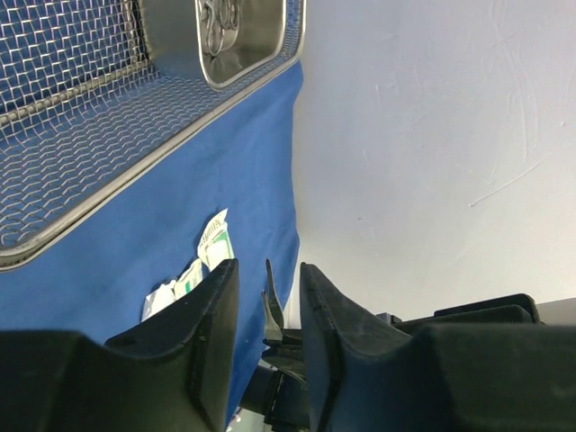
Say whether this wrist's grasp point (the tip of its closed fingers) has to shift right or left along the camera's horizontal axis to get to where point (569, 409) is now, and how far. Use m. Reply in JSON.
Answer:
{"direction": "right", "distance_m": 0.030}

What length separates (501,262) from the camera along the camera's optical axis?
2.257 feet

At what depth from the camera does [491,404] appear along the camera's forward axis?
3.1 centimetres

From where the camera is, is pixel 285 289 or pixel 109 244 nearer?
pixel 109 244

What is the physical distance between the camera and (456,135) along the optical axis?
23.35 inches

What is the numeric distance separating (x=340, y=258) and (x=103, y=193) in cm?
66.9

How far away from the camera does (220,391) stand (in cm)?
9.9

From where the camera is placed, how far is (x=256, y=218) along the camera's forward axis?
0.545m

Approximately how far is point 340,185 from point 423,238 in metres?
0.177

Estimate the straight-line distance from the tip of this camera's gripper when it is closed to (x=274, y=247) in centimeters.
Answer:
50.5

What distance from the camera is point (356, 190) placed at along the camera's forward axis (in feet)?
2.259

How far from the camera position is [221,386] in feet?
0.333

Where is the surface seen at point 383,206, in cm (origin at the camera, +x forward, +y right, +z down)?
(69.3, 16.8, -1.7)

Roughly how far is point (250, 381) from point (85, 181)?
0.463 meters

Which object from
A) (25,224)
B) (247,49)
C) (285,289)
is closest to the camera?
(25,224)

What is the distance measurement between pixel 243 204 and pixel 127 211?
223 mm

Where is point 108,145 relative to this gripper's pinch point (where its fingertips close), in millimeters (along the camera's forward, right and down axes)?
(27, -75, -51)

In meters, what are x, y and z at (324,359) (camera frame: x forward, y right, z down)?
(0.075, 0.007, 0.028)

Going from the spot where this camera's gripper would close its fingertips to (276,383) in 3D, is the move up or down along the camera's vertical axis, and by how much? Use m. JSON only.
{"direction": "down", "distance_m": 0.212}

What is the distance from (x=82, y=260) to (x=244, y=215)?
0.272 meters

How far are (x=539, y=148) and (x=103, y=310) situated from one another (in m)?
0.602

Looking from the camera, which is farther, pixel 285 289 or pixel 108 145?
pixel 285 289

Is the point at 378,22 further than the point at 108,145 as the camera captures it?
Yes

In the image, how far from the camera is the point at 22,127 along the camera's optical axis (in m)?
0.176

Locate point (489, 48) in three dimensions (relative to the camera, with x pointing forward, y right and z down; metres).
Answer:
(0.519, 0.265, -0.221)

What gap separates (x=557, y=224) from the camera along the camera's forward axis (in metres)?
0.623

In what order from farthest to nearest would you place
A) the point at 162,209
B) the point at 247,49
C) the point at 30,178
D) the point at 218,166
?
1. the point at 218,166
2. the point at 247,49
3. the point at 162,209
4. the point at 30,178
